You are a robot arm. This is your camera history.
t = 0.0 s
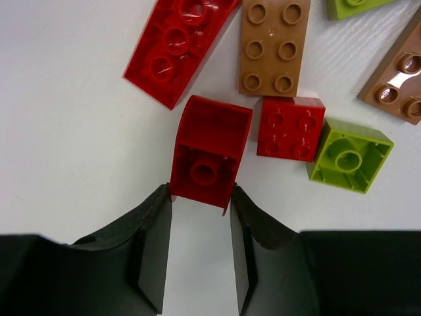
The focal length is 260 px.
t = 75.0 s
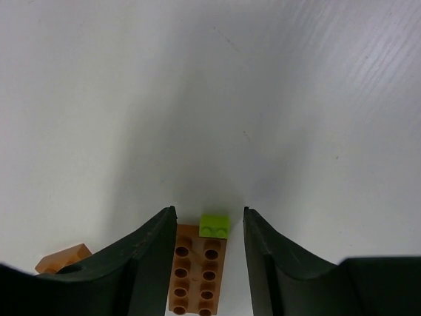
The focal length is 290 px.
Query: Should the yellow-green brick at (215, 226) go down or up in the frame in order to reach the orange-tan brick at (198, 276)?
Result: down
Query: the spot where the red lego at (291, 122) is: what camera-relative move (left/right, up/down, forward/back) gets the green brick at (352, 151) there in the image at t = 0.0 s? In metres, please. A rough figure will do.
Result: left 0.03 metres, up 0.02 metres, forward 0.00 metres
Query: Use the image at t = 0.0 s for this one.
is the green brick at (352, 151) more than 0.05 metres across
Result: nope
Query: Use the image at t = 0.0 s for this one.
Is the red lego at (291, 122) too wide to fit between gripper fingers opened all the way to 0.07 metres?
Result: nope
